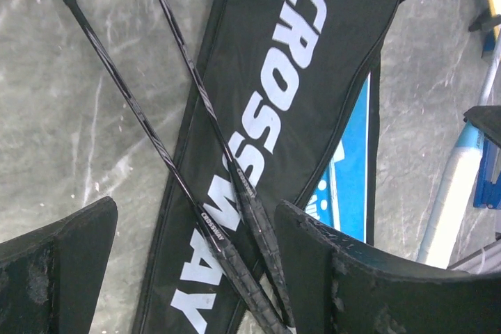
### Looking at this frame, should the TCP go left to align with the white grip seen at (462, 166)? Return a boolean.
false

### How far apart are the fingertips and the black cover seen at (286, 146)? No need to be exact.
approx 7 in

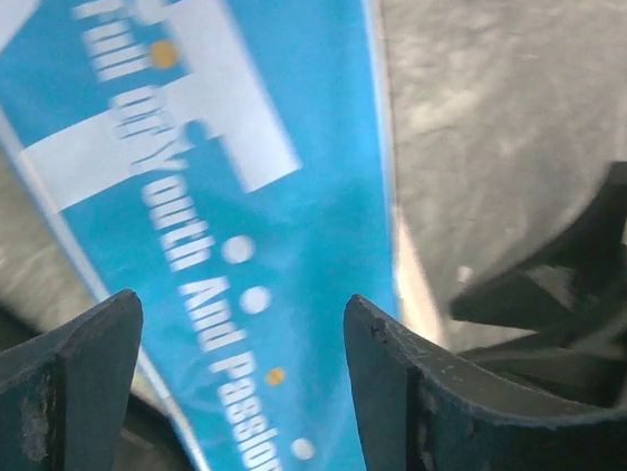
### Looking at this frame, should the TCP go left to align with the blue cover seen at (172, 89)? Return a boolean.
true

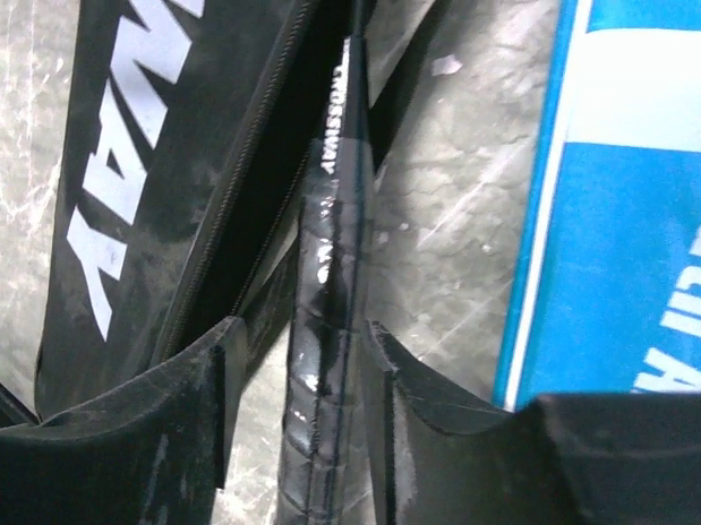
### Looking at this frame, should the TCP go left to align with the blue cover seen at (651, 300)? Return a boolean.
false

